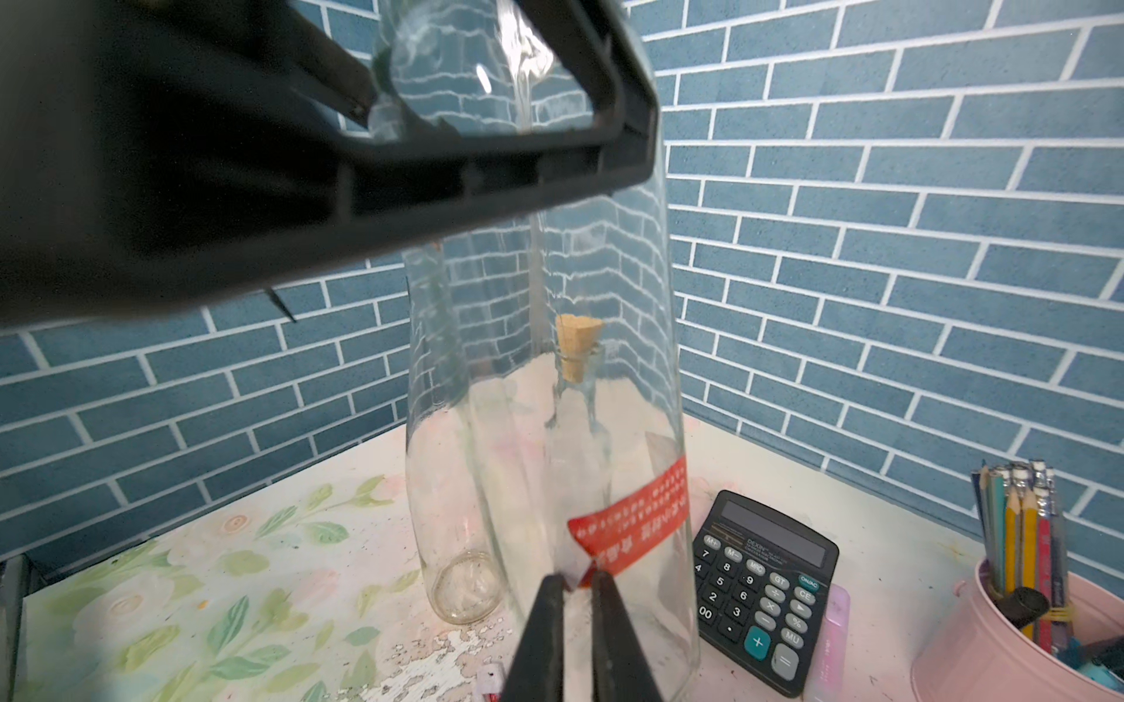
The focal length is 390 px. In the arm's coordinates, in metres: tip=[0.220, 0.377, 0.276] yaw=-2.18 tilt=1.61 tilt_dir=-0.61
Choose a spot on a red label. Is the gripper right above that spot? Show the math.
Red label: at (626, 530)
Going straight down, the gripper lands at: (570, 589)
Offset right in the picture ~ 0.014 m
Offset up in the picture ~ 0.008 m
Picture right, in the arm's axes = (cos(yaw), sin(yaw)) = (cos(-2.18), sin(-2.18)) = (-0.572, -0.820)
Picture up, in the arm's axes = (-sin(yaw), cos(yaw)) = (0.820, -0.572)
Move = offset right * picture right + offset up * picture up = 0.014 * (-0.572, -0.820) + 0.008 * (0.820, -0.572) = (-0.001, -0.016) m
Target = tip + move = (0.220, 0.377) + (-0.001, -0.016) = (0.219, 0.361) m
Length of the move = sqrt((-0.001)**2 + (-0.016)**2) = 0.016 m
Lined up (within 0.02 m)? 0.016 < 0.02, so yes
